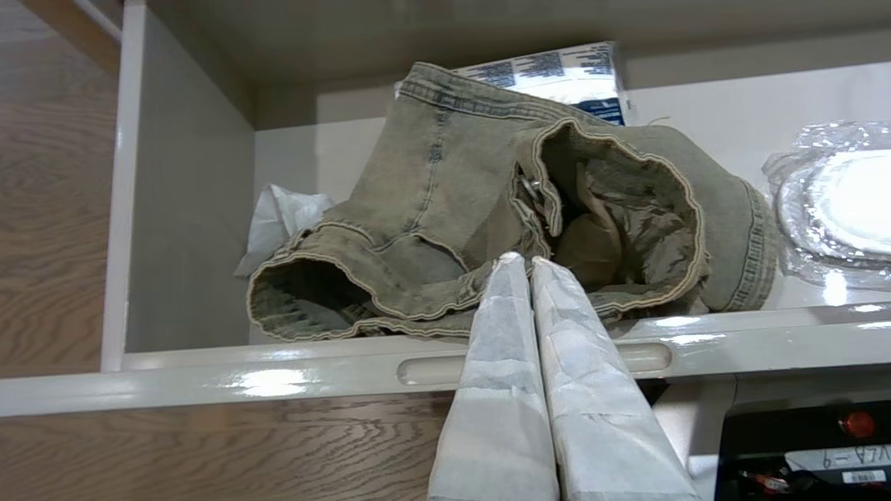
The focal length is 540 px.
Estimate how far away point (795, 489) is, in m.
0.56
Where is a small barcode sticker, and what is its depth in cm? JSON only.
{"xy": [854, 475], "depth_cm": 54.8}
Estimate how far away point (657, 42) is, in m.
0.49
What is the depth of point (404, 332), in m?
0.30
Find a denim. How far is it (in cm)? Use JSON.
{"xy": [359, 271], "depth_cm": 31.9}
